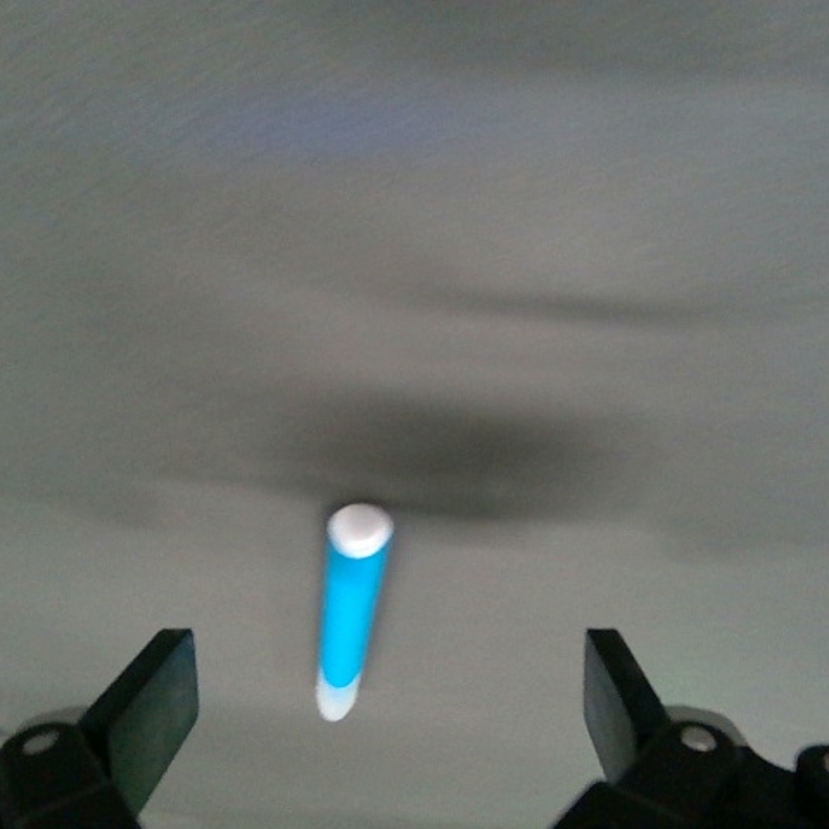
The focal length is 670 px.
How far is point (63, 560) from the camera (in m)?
0.208
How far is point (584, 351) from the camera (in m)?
0.130
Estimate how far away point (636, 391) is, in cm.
13.7
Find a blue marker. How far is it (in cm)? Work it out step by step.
Pixel: (351, 607)
Edges: (322, 610), (375, 614)
Apparent span = √((375 - 322)² + (614 - 610)²) = 53 px
Real span ≈ 1.6 cm
Depth = focal length × real span / apparent span = 670 × 1.6 / 53 = 20.2 cm
